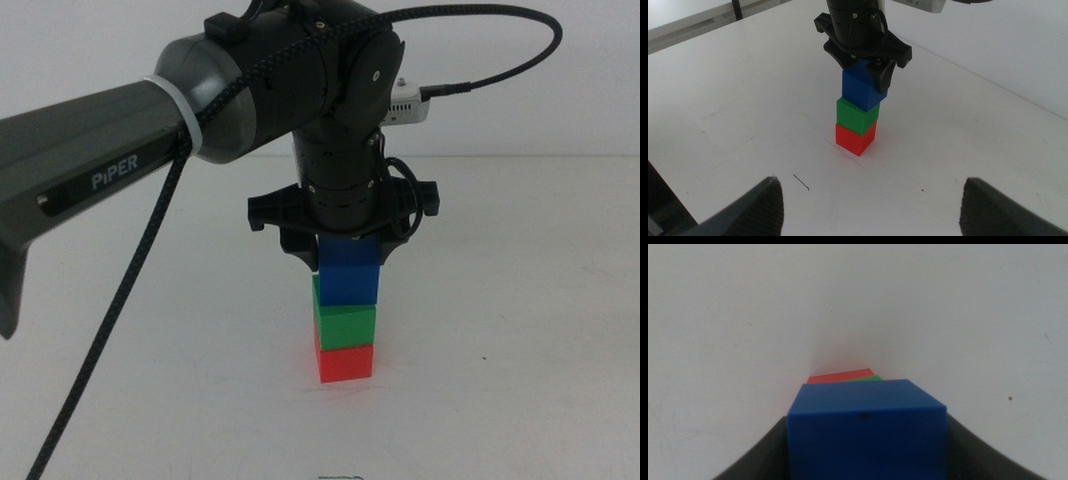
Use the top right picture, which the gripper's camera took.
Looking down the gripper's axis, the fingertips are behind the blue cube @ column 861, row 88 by 29.6 centimeters.
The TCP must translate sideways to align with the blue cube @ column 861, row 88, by 0.4 centimeters left.
